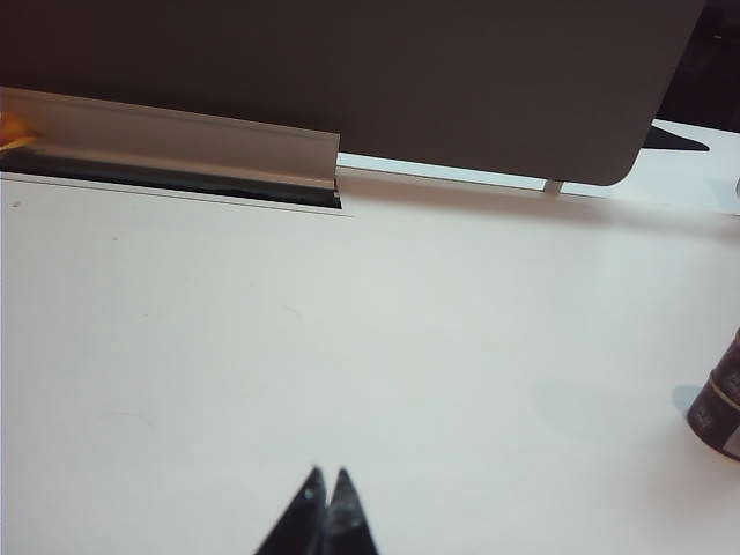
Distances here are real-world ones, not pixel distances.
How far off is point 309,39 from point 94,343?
414 mm

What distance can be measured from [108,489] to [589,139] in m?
0.673

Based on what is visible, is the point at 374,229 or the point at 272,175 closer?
the point at 374,229

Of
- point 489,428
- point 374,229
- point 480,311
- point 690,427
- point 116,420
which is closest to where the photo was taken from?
point 116,420

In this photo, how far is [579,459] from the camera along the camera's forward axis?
1.036ft

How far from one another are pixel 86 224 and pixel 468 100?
1.469 ft

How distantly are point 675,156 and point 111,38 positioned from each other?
1.060 metres

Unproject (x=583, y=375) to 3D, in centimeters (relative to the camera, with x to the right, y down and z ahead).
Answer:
(15.0, 7.1, 38.9)

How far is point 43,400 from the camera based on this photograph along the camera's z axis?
0.932 ft

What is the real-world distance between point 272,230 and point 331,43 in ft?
0.796

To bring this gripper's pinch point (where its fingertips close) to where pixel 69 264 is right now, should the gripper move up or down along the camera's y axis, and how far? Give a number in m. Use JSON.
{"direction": "up", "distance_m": 0.049}

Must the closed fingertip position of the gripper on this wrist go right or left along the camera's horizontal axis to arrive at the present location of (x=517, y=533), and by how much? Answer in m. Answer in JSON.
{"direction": "right", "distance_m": 0.078}

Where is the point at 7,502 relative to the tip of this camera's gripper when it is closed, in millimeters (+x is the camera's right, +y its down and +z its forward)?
(-156, 61, 137)

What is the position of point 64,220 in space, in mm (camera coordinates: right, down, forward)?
(-270, -50, 451)

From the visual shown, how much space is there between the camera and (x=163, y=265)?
16.47 inches

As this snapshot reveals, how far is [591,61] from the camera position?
0.645 m

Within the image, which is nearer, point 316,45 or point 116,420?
point 116,420

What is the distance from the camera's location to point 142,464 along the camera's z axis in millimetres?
261

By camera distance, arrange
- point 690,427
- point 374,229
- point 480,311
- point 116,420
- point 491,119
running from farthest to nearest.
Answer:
point 491,119 → point 374,229 → point 480,311 → point 690,427 → point 116,420

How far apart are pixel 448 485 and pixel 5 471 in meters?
0.216

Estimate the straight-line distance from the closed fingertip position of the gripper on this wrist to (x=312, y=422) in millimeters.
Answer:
216

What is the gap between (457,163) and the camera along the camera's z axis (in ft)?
2.283

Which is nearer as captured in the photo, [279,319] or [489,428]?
[489,428]

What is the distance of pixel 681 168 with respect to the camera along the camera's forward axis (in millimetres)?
1024

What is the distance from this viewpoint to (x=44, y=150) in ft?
1.850

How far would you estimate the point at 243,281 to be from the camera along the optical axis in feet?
1.371

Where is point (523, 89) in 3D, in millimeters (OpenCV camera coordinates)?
(177, -235, 653)
